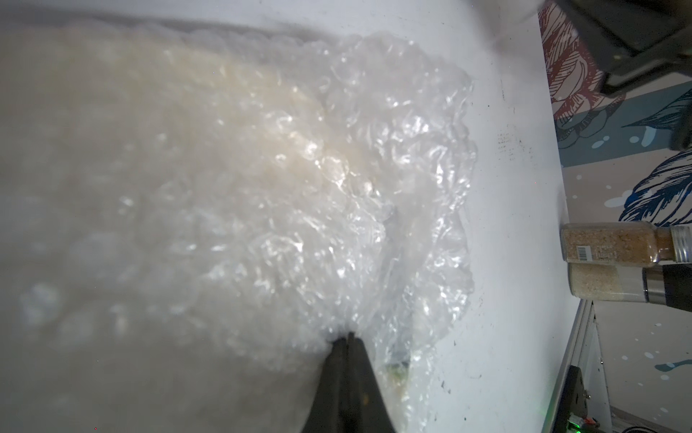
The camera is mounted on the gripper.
How much distance separates the camera from the spot at pixel <601, 238>?
A. 51.3 cm
B. 32.9 cm
B.
Depth of the spot at pixel <512, 385> from the viewer?
A. 21.5 cm
B. 36.5 cm
A.
i need the depth for the spot at pixel <213, 52>
A. 6.9 cm
B. 3.5 cm
C. 1.8 cm
A.
Distance from the spot at pixel <578, 48> to the spot at pixel <319, 340>?
A. 120.9 cm
B. 86.4 cm
C. 61.7 cm
D. 169.3 cm
C.
Is the spot at pixel <581, 391> out past 60 cm from the camera?
A. No
B. Yes
A.
Which one's further back, the spot at pixel <578, 48> or the spot at pixel <153, 16>?
A. the spot at pixel <153, 16>
B. the spot at pixel <578, 48>
B.
How far away does the spot at pixel <319, 340> sit from the point where this was shot?
A. 8.8 cm
B. 5.6 cm
C. 3.6 cm
A.
